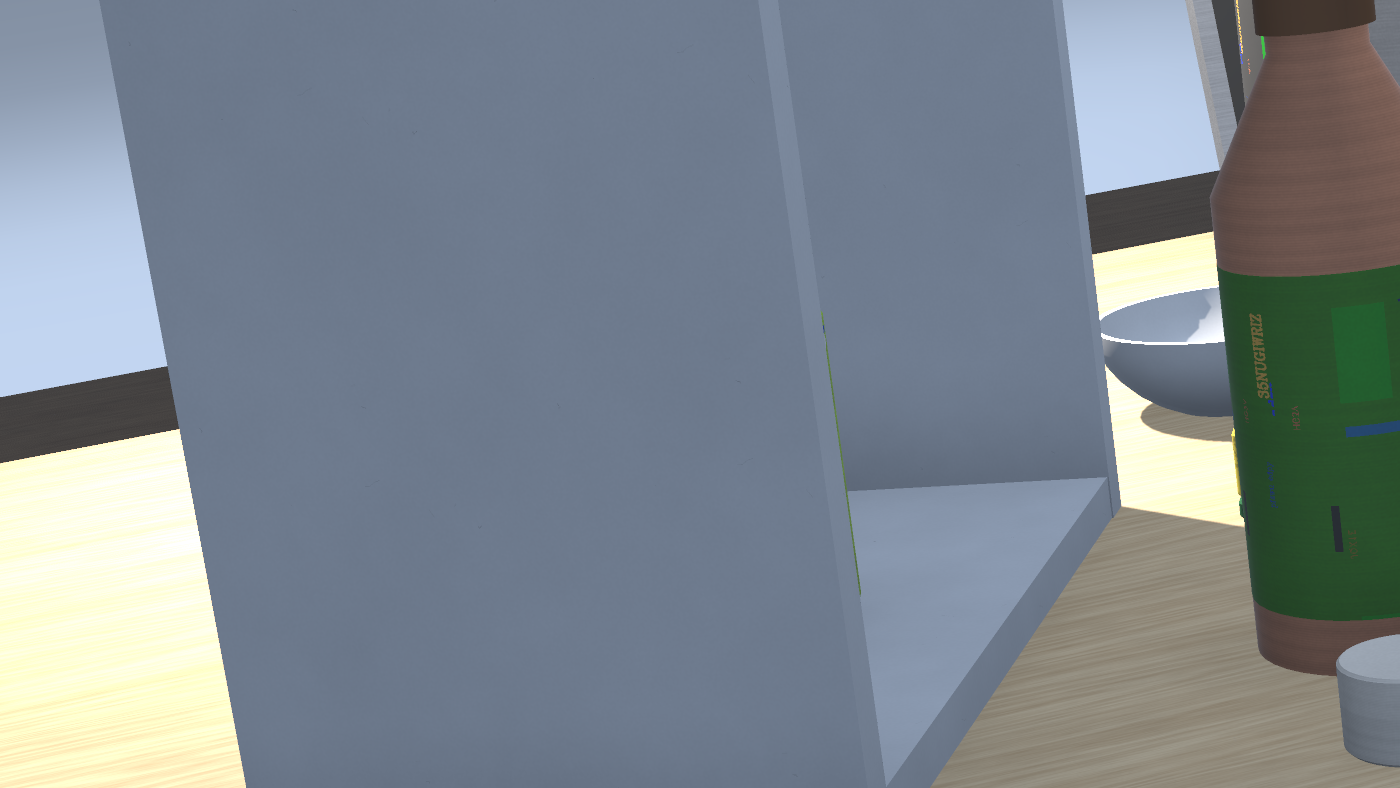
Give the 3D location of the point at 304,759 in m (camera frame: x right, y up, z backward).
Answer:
(-0.096, -0.089, -0.696)

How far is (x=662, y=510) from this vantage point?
0.649 m

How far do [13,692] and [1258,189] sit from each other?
0.422m

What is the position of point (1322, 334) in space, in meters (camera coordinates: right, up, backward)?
(0.155, 0.015, -0.713)

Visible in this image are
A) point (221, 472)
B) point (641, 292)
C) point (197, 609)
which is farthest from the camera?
point (197, 609)

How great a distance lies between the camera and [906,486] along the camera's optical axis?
93.0 centimetres

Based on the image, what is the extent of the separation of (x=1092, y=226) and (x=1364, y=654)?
4.583 metres

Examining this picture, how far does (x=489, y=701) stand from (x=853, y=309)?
0.283 meters

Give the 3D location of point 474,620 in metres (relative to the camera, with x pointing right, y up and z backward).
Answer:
(-0.053, -0.053, -0.672)

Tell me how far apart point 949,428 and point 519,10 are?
328 millimetres

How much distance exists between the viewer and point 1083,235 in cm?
89.5

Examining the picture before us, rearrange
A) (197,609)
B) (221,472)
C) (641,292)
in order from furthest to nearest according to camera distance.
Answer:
1. (197,609)
2. (221,472)
3. (641,292)

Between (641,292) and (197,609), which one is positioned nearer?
(641,292)

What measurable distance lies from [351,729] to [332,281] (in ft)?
0.362

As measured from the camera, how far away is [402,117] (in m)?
0.646

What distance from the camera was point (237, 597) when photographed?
0.691m

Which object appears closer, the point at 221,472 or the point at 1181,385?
the point at 221,472

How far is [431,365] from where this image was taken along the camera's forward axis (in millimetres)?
659

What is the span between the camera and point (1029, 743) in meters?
0.719

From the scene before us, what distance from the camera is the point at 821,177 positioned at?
0.914 meters

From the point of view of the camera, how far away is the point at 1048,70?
2.892ft

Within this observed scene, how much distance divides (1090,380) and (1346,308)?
0.196m
